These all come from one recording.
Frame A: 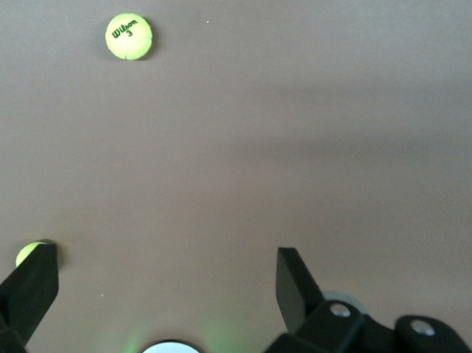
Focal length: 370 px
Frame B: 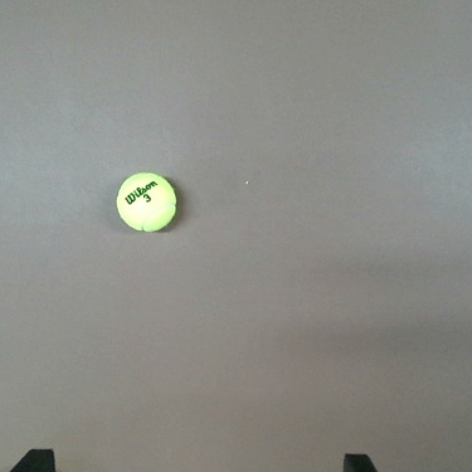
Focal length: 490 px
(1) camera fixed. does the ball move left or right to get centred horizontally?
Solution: right
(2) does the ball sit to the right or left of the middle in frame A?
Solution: left
